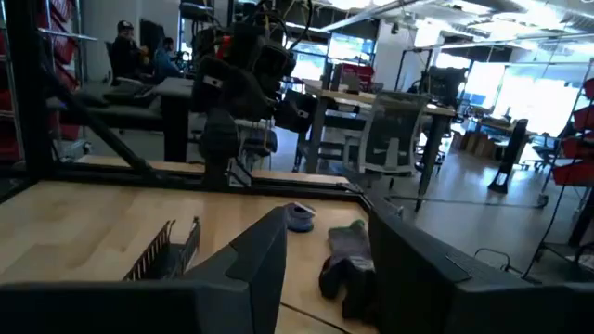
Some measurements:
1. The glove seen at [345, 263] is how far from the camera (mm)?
462mm
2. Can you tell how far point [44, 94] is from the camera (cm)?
57.0cm
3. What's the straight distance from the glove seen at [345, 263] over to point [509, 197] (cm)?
384.6cm
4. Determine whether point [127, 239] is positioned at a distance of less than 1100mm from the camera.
yes
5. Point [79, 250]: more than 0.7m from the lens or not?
no
